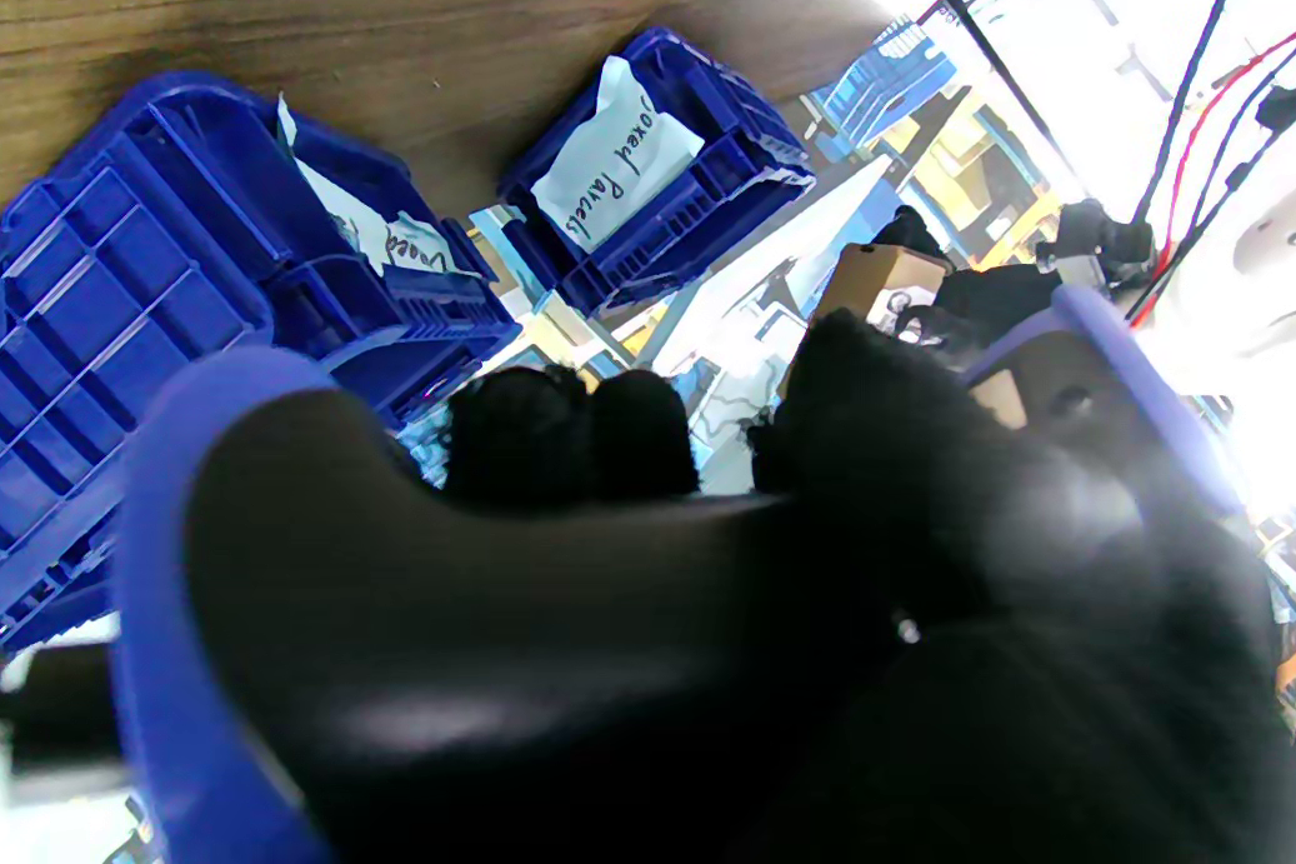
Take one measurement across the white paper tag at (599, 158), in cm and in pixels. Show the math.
True span ≈ 12.1 cm
Edges: (544, 213), (652, 107)
Apparent span = √((652 − 544)² + (213 − 107)²) = 151 px
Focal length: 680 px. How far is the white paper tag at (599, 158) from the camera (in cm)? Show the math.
Distance from the camera = focal length × true span / apparent span = 680 × 12.1 / 151 = 54.5 cm
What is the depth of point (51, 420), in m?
0.263
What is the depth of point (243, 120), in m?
0.290
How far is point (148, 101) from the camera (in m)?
0.263
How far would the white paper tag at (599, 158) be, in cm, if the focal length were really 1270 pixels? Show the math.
Distance from the camera = focal length × true span / apparent span = 1270 × 12.1 / 151 = 101.8 cm
